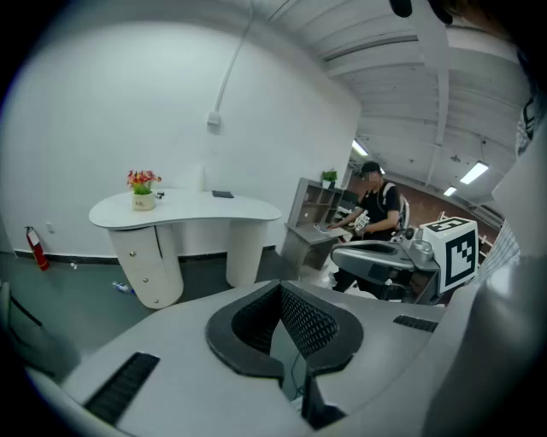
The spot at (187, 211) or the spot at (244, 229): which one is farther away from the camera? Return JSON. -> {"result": "spot at (244, 229)"}
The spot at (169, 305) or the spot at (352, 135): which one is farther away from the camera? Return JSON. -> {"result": "spot at (352, 135)"}
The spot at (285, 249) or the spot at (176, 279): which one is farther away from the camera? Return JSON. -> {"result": "spot at (285, 249)"}
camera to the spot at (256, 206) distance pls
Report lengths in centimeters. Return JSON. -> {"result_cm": 96.2}
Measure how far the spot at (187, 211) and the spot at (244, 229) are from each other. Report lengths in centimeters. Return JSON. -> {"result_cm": 38.2}
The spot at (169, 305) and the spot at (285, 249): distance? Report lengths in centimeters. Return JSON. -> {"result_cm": 140.3}
